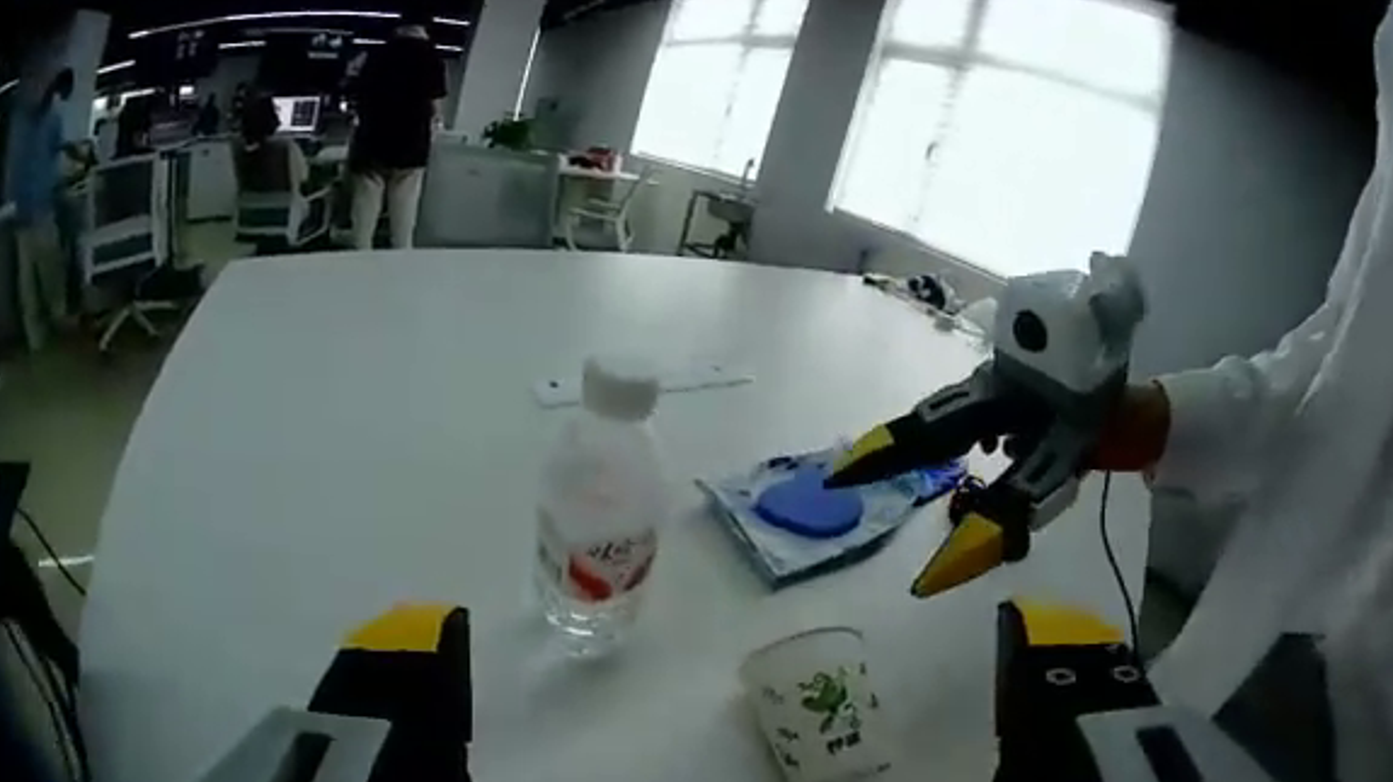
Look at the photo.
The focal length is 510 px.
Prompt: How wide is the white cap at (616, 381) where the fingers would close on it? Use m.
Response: 0.030 m wide.

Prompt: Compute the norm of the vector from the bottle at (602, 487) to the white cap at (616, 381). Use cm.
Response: Best guess: 4.7 cm.

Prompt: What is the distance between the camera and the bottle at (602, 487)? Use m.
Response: 0.205 m, roughly.

